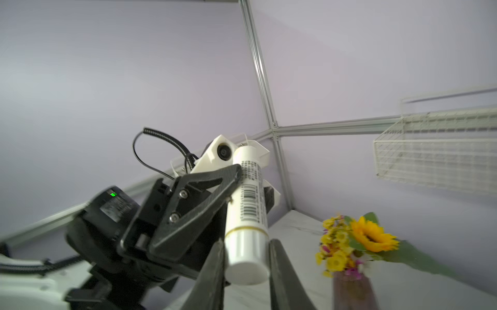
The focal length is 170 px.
the white plastic glue stick width (real) ... 2.3 centimetres.
nearer to lens (the vase / the white plastic glue stick) ... The white plastic glue stick.
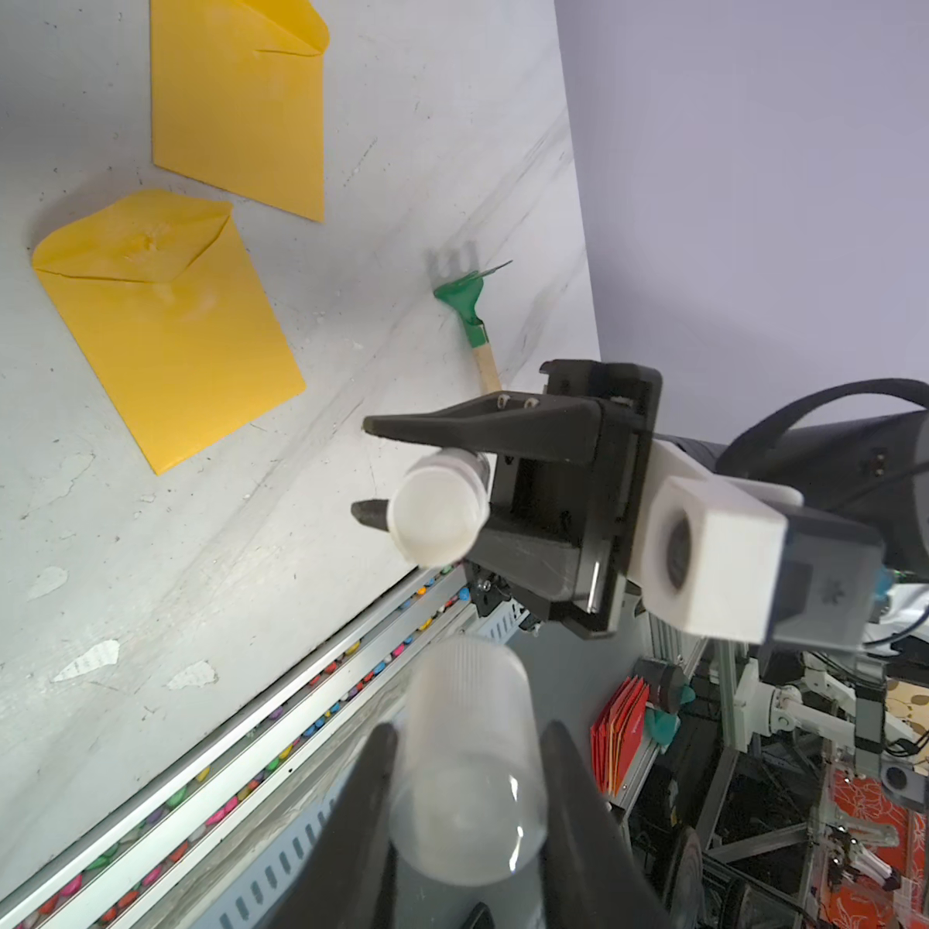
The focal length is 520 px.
the envelope at (146, 275) width (real) ... 10.7 centimetres.
nearer to lens (the wooden handle / the envelope at (146, 275)) ... The envelope.
